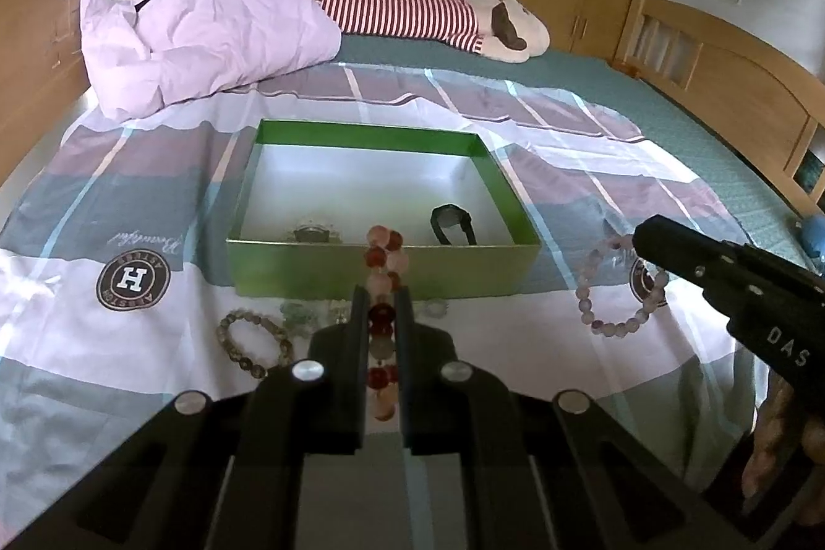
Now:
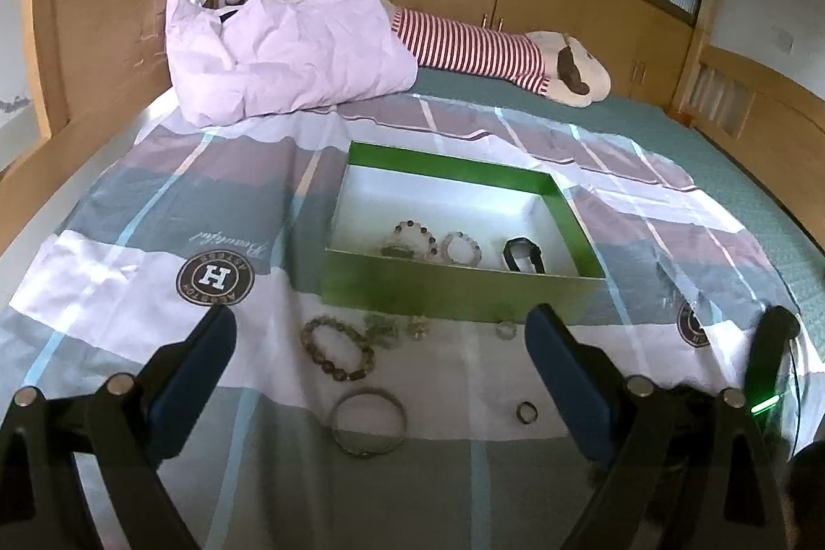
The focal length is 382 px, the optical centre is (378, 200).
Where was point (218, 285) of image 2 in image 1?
[135, 287]
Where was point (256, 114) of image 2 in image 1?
[175, 101]
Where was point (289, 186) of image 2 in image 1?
[204, 174]
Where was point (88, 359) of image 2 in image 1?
[24, 380]
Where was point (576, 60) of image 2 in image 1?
[511, 17]
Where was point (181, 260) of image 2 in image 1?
[100, 266]
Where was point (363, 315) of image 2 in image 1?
[280, 305]
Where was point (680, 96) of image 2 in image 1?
[624, 48]
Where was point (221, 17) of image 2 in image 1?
[136, 6]
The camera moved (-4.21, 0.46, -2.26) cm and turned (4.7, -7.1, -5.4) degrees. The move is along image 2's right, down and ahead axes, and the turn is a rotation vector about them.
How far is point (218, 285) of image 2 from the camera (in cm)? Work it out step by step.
In image 1: (135, 287)
Lens distortion: too large to triangulate
Estimated depth ≈ 34.2 cm
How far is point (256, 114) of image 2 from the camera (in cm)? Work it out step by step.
In image 1: (175, 101)
Lens distortion: too large to triangulate
Estimated depth ≈ 63.7 cm
